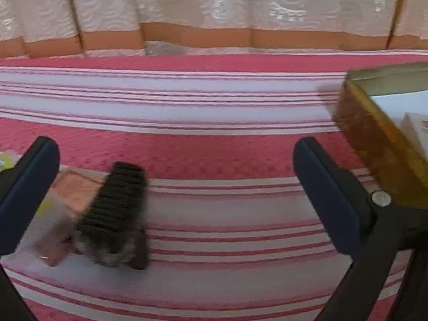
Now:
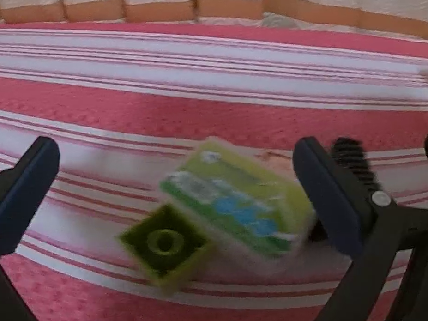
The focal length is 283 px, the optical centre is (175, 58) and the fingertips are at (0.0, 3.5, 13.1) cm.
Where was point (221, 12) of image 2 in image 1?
[103, 44]
